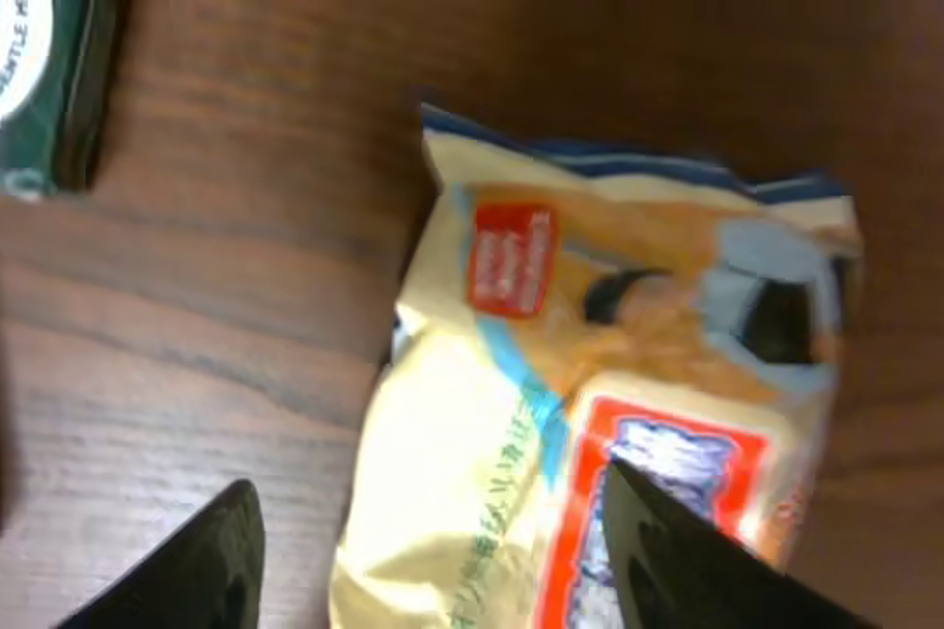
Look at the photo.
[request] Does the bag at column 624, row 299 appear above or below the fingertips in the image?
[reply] above
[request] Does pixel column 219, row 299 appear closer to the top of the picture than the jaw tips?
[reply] yes
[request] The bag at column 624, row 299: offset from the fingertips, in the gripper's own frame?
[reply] right by 4.6 centimeters, then up by 2.2 centimeters, then forward by 4.3 centimeters
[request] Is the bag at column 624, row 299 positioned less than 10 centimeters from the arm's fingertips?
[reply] yes
